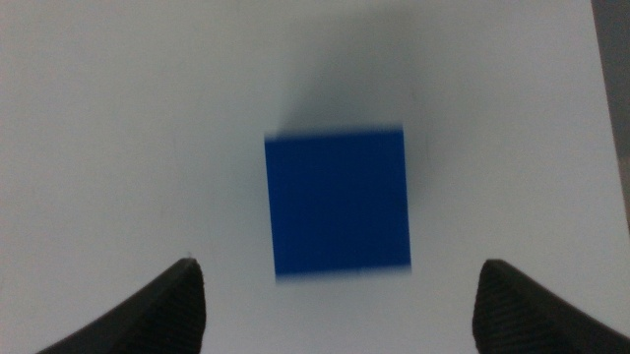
how far is the point at (439, 235) from the point at (380, 26) in real life
Use centimetres.
Answer: 10.1
how far is the point at (421, 168) from the point at (537, 119) in real life
Use centimetres.
Answer: 5.8
how far is the point at (69, 51) from the point at (166, 316) in real life
Use centimetres.
Answer: 15.8
What depth does the camera see the point at (69, 51) at in centimetres?
Answer: 20.2
Would you say the point at (537, 119) lies more than 50 cm from where the camera is? Yes or no?
Answer: no
Tell me if the point at (439, 235) is beyond 40 cm from the camera. Yes or no?
Answer: no
